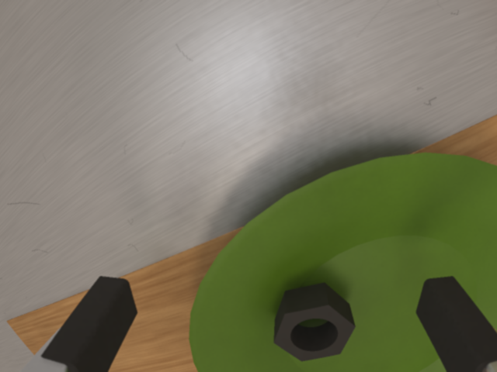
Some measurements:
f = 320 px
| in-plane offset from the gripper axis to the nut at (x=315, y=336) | Right 1 centimetre; down 3 centimetres. |
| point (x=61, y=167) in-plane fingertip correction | Left 9 centimetres; up 3 centimetres. |
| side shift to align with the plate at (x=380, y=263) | Right 4 centimetres. |
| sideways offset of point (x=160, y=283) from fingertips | Left 5 centimetres. |
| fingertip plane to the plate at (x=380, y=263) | 3 centimetres. |
